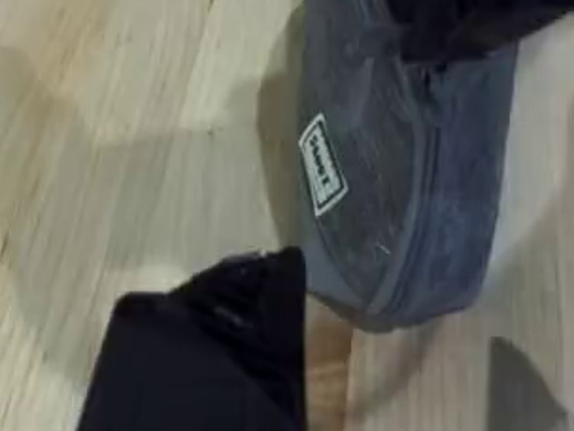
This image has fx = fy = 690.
the spot at (348, 356) z-depth = 27.7 cm.
the spot at (335, 53) z-depth = 25.6 cm.
the spot at (565, 258) z-depth = 31.2 cm.
the spot at (84, 250) z-depth = 28.5 cm.
the spot at (136, 31) z-depth = 34.2 cm.
the spot at (544, 339) z-depth = 29.1 cm.
